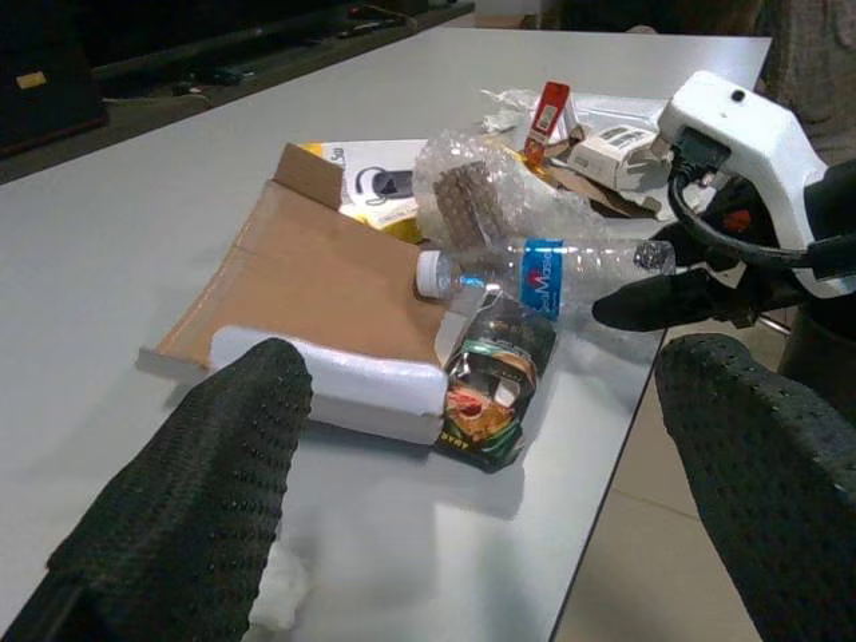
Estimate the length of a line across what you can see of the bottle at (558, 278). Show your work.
Physical size ~ 12.2 cm
Opposite edges: (416, 277), (637, 280)
Size in pixels = sqrt((637 - 416)**2 + (280 - 277)**2) = 221 px
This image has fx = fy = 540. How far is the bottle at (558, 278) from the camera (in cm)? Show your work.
Depth = focal length * physical size / size in pixels = 540 * 12.2 / 221 = 29.8 cm
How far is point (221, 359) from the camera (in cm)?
20.3
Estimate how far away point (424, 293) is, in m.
0.320
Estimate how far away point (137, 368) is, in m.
0.314
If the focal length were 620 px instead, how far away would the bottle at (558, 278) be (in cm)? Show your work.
Depth = focal length * physical size / size in pixels = 620 * 12.2 / 221 = 34.2 cm
